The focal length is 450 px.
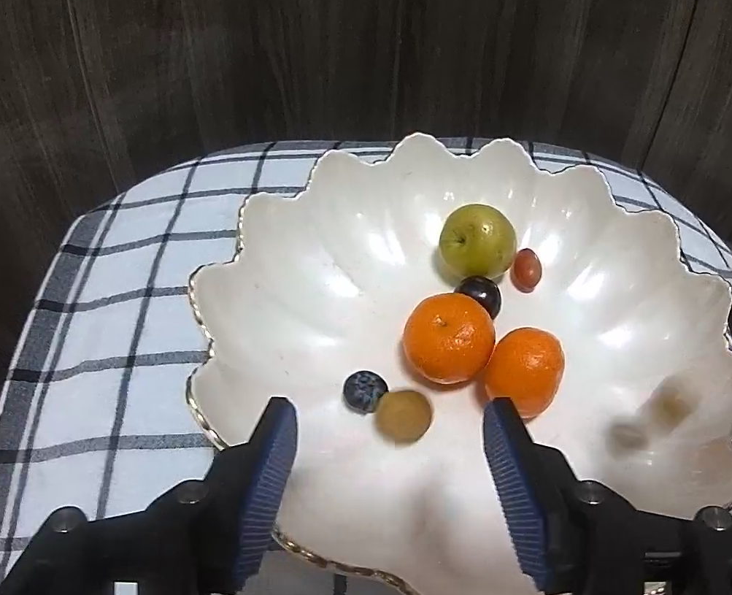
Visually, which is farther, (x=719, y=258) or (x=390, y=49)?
(x=390, y=49)

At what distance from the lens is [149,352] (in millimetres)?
245

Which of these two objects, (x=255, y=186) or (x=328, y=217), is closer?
(x=328, y=217)

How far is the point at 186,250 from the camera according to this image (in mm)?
303

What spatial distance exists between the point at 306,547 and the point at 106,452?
0.482 feet

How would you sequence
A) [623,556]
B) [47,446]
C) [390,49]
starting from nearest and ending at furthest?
[623,556]
[47,446]
[390,49]

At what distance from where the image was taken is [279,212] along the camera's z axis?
249 millimetres

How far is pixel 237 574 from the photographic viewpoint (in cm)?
6.2

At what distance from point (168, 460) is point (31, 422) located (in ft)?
0.321

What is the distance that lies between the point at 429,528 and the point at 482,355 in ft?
0.283

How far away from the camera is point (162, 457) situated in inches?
8.01

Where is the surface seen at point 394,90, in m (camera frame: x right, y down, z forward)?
(0.042, -0.327, 0.652)

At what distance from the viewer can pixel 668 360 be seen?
21.5cm

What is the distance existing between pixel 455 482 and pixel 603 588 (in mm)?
152

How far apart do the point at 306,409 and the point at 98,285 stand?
0.184m

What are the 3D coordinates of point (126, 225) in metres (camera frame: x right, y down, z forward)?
(-0.194, -0.058, 0.322)

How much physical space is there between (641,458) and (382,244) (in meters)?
0.203

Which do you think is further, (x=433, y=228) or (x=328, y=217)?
(x=433, y=228)

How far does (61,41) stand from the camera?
27.5cm

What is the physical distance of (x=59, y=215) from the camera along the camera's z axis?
36.9cm

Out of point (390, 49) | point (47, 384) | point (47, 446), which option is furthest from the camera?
point (390, 49)

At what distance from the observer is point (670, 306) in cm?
22.8

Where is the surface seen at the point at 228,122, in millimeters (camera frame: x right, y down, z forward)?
(-161, -201, 472)
